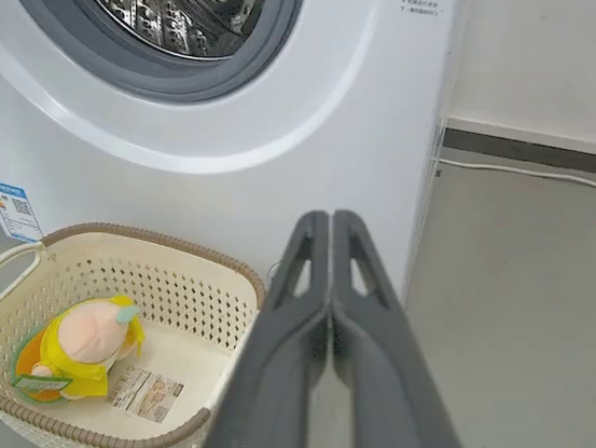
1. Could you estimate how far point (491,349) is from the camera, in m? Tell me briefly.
Close to 0.715 metres.
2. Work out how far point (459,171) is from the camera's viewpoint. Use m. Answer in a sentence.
The depth is 1.036 metres.
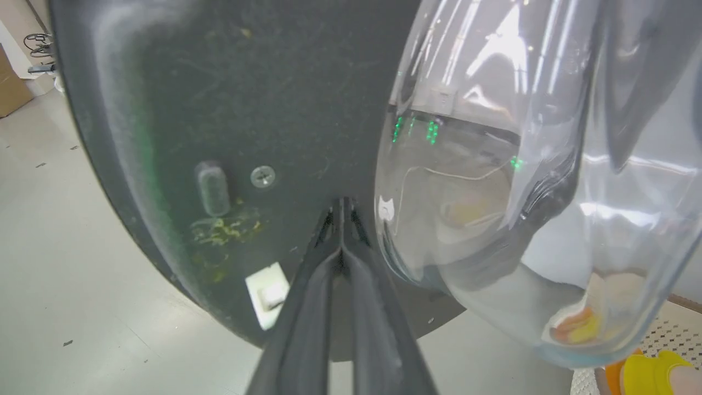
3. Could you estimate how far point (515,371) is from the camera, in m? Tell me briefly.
Close to 0.459 metres.
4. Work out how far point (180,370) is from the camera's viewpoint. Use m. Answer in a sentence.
The depth is 0.520 metres.
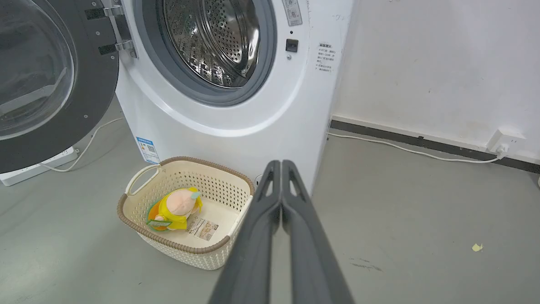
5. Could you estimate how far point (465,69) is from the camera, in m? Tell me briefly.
Close to 0.758 metres.
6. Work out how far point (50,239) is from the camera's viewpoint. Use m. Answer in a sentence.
The depth is 0.616 metres.
